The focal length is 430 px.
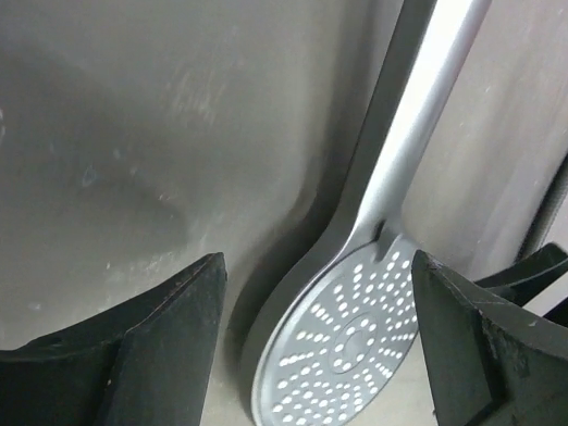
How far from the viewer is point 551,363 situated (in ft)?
0.20

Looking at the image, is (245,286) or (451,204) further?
(451,204)

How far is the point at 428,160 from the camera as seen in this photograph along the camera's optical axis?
230 mm

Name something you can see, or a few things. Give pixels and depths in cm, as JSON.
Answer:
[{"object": "perforated disc", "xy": [342, 355], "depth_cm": 20.6}]

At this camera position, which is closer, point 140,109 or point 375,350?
point 140,109

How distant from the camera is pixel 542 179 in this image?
0.33m

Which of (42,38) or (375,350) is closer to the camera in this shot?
(42,38)

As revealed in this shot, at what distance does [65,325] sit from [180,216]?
0.168 feet

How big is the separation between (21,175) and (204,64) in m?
0.06

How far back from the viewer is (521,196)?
323 millimetres

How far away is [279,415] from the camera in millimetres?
198

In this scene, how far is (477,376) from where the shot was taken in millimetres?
83

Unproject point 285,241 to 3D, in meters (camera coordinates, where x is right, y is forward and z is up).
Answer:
(0.001, 0.190, -0.013)

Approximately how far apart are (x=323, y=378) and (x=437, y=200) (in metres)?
0.12

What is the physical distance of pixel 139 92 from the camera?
13.1 centimetres

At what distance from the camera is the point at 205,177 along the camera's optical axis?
155mm

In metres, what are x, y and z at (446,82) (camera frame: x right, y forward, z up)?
(0.061, 0.156, 0.050)

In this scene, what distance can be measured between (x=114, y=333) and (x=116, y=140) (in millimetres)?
72
